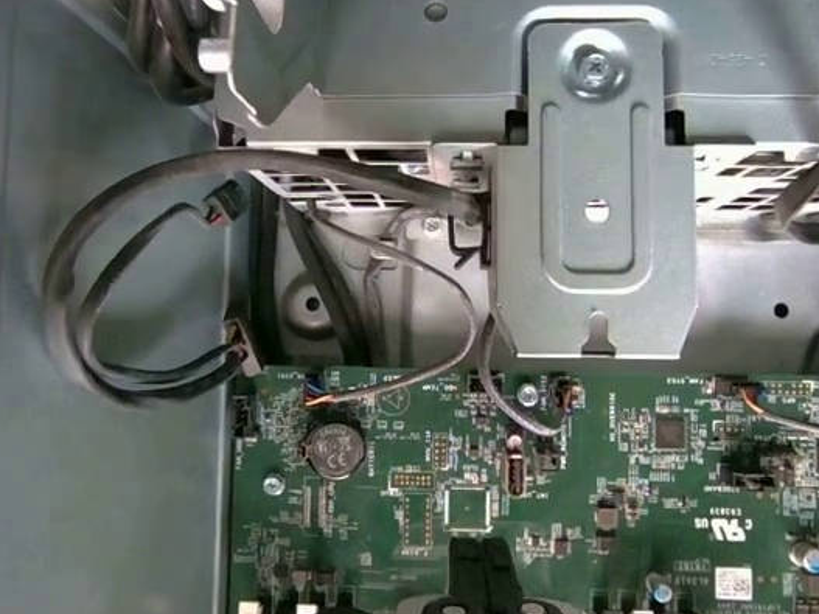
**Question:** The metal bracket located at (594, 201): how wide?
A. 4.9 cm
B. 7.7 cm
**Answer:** A

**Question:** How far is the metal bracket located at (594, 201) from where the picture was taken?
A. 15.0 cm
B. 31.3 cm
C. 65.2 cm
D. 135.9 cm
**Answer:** A

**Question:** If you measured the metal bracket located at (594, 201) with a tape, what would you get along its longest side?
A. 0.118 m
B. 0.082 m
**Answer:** B

